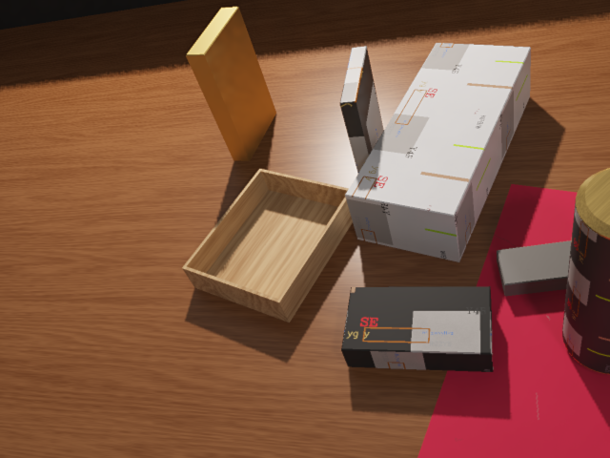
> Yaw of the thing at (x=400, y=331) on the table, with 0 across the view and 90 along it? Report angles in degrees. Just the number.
10
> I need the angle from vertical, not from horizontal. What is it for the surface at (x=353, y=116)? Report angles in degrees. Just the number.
0
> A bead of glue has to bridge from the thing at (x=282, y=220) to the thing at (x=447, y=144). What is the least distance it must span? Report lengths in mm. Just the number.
12
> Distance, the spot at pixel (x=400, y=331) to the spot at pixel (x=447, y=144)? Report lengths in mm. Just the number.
158
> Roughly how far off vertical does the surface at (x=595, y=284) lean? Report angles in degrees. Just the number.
0
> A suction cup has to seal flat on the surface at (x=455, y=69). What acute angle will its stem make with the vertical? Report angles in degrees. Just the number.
0
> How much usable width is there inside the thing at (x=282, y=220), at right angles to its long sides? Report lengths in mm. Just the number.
93
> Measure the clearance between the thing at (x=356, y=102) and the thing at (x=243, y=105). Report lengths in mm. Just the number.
116
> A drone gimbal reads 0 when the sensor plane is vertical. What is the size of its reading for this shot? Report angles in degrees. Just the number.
45
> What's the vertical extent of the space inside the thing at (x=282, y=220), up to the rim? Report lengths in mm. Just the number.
25
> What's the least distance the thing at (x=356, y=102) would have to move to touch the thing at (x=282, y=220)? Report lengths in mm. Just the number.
22
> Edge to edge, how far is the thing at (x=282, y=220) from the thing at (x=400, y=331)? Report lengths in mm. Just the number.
43
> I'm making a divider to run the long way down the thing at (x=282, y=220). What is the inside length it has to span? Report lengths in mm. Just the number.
116
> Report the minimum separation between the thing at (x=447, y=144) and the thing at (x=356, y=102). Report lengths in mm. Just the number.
7
